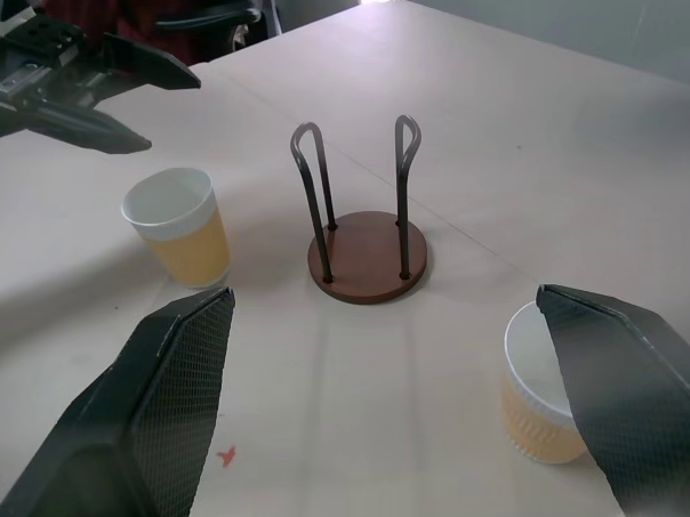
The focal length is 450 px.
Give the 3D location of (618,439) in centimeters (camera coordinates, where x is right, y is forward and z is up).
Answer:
(4.6, 7.5, -3.1)

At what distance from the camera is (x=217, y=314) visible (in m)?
0.091

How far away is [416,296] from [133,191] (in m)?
0.246

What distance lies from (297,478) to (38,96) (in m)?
0.281

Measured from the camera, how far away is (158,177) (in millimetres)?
374

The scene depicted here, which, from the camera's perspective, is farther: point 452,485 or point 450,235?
point 450,235

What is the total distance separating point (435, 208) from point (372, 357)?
0.572ft

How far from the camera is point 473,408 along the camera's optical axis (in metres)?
0.297

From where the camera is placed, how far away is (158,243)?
35.2cm

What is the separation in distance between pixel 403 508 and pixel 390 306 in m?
0.147

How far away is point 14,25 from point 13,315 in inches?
9.83

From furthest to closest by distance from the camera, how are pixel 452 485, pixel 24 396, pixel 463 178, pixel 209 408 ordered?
pixel 463 178 > pixel 24 396 > pixel 452 485 > pixel 209 408

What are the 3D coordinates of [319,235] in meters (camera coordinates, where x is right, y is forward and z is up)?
(-0.020, 0.361, 0.018)

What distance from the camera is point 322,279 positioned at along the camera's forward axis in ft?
1.234

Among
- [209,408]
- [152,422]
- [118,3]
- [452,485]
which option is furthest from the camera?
[118,3]

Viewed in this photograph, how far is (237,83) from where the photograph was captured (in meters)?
0.692

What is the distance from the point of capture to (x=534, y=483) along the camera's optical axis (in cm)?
26.1

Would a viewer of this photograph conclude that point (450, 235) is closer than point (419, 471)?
No

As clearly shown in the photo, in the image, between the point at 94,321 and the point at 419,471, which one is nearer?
the point at 419,471

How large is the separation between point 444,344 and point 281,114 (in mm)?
410

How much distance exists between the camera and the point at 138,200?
1.206ft

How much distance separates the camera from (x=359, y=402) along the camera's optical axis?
0.309 meters

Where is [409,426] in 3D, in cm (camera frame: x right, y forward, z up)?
(4.2, 29.4, -11.0)
